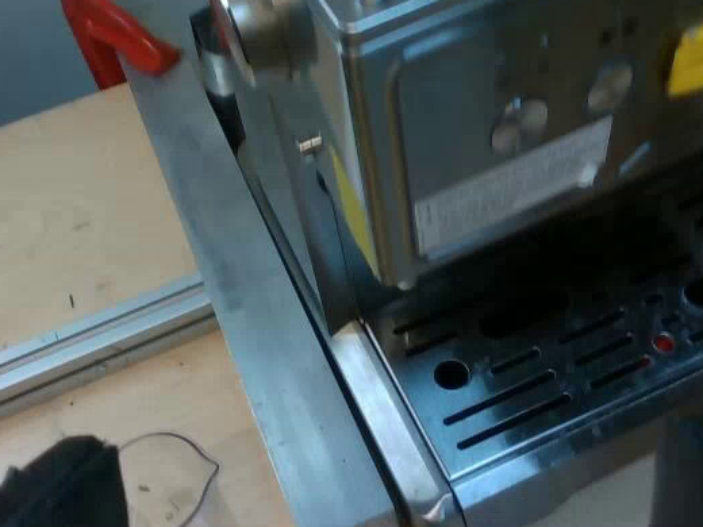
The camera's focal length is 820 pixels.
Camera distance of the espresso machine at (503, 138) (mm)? 242 mm
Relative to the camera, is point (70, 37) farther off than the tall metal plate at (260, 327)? Yep
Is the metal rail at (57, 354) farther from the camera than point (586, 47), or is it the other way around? The metal rail at (57, 354)
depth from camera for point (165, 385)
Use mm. 528 mm
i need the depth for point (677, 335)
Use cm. 44.1 cm
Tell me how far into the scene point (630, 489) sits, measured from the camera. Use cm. 44.9 cm
